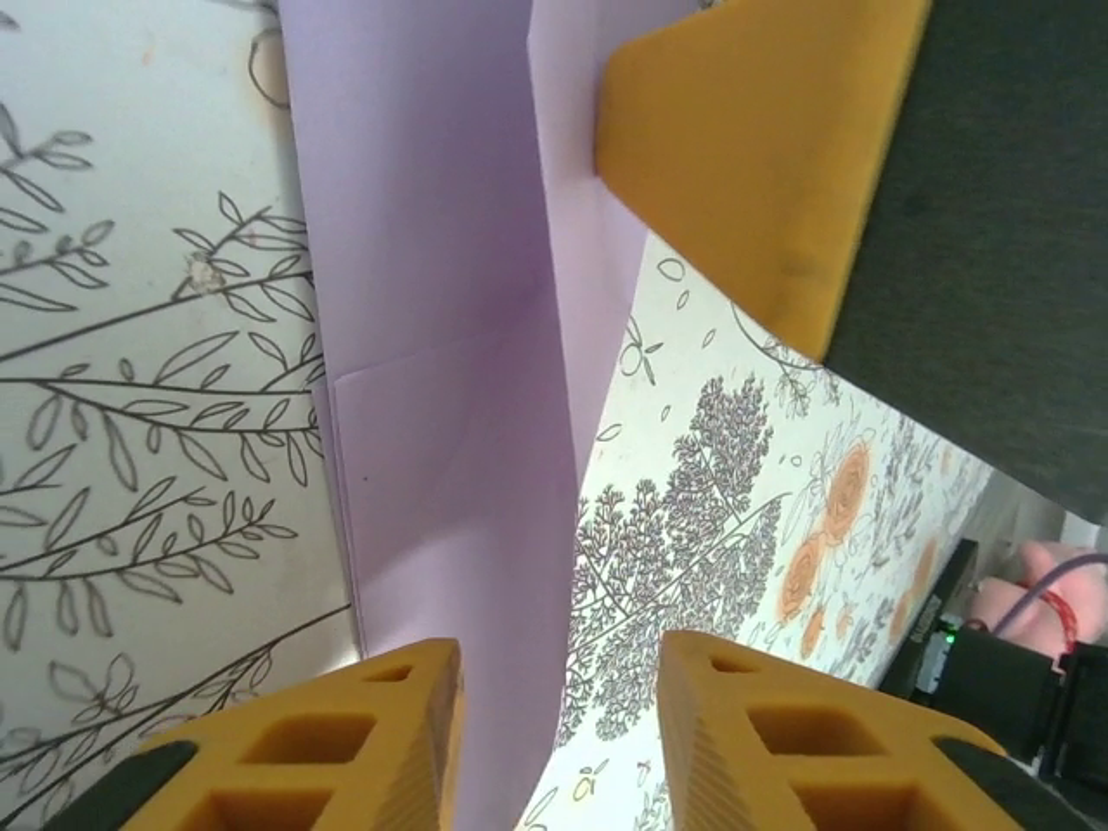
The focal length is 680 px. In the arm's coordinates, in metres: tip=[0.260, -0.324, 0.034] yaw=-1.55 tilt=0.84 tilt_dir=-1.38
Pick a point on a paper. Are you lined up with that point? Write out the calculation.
Paper: pixel (475, 260)
Going straight down, the gripper lands at: (448, 604)
Offset right in the image ≈ 0.007 m
Offset up in the image ≈ 0.054 m
Image right, in the arm's axes = (cos(yaw), sin(yaw)) = (cos(-1.55), sin(-1.55)) = (0.021, -1.000)
Image up, in the arm's axes = (-sin(yaw), cos(yaw)) = (1.000, 0.021)
Move = offset right × image right + offset up × image up = 0.007 × (0.021, -1.000) + 0.054 × (1.000, 0.021) = (0.054, -0.006) m
Goal = tip + move = (0.260, -0.324) + (0.054, -0.006) = (0.314, -0.330) m
Distance to move = √(0.054² + (-0.006)²) = 0.054 m
Lined up (within 0.02 m)? 0.054 ≥ 0.02, so no
